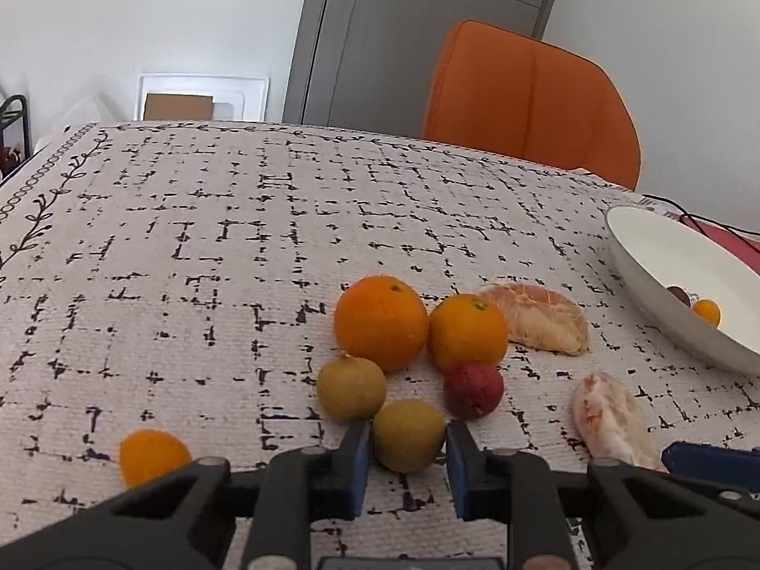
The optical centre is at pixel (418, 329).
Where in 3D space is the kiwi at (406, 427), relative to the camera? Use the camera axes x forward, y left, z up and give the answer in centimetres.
14.8, 0.2, -3.4

